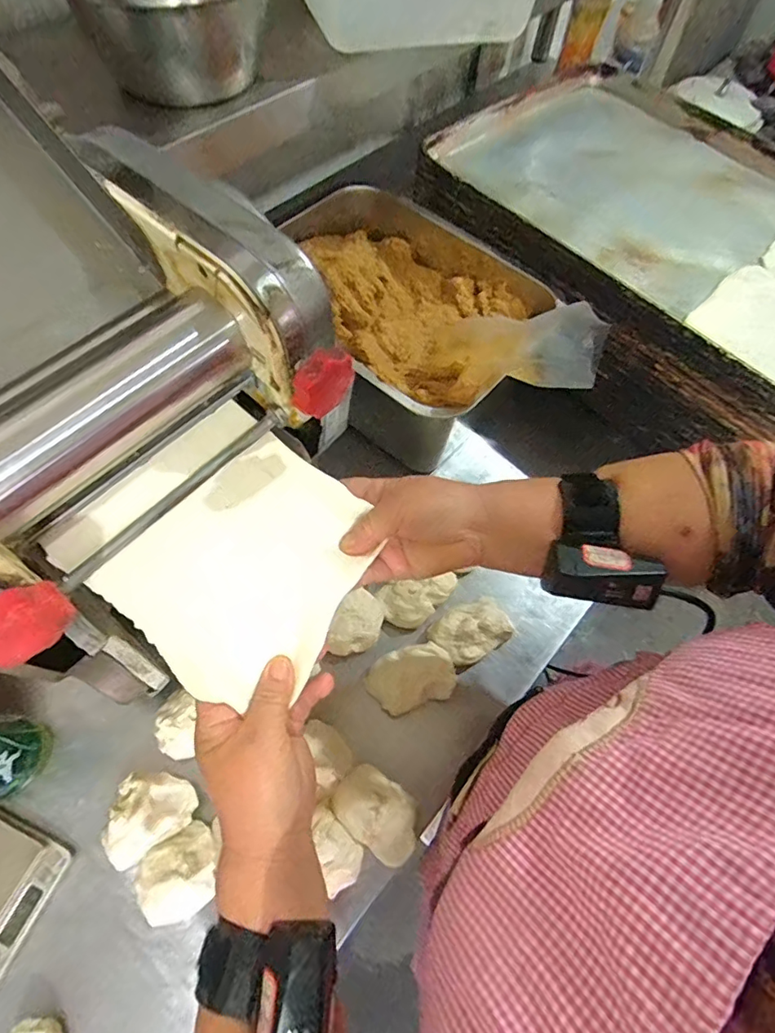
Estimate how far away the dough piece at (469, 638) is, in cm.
55.6
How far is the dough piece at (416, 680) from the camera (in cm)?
53.5
